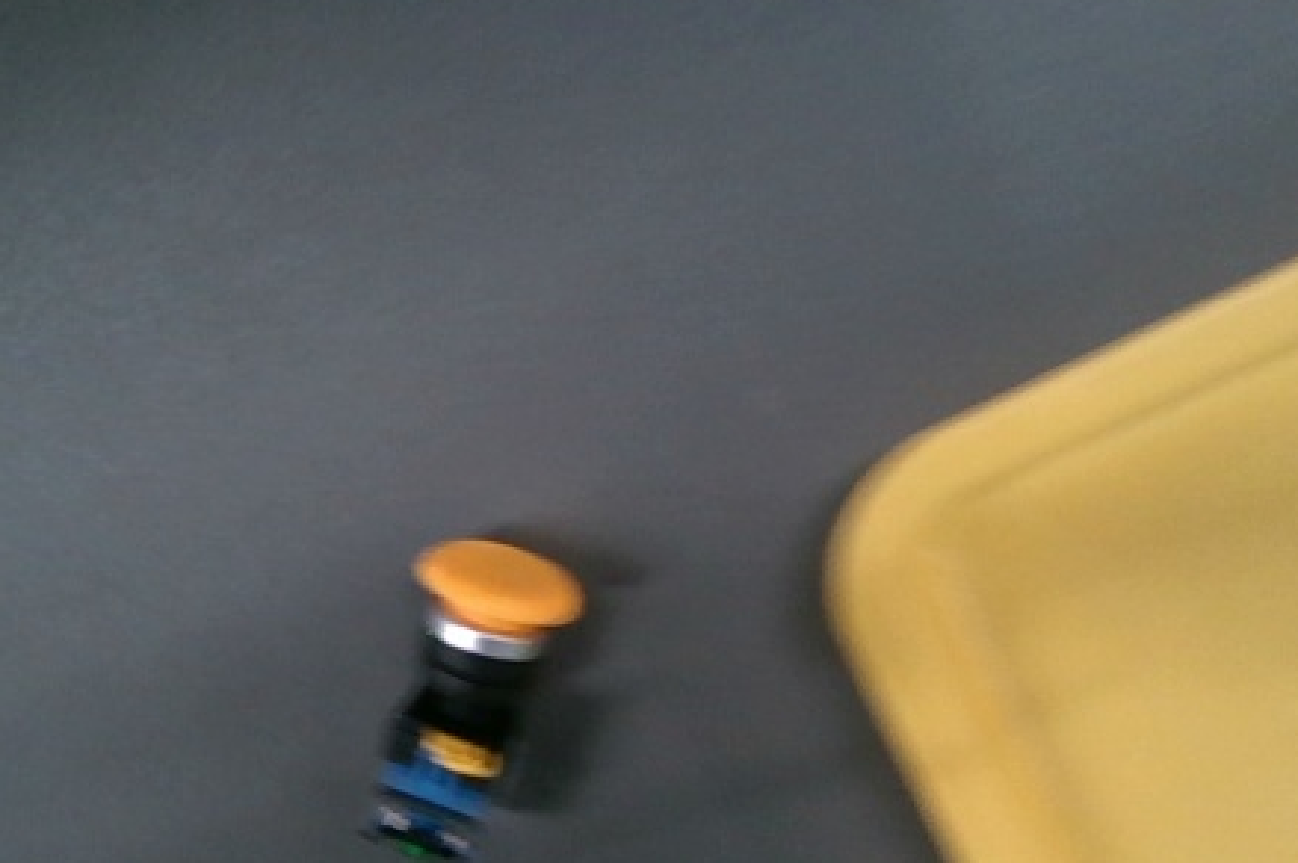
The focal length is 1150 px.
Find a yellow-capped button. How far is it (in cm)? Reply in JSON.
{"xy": [495, 586], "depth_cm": 27.0}
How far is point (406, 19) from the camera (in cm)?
26.2
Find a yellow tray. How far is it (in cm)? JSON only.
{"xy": [1160, 601], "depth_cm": 27.0}
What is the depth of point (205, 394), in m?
0.30
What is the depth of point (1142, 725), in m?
0.28
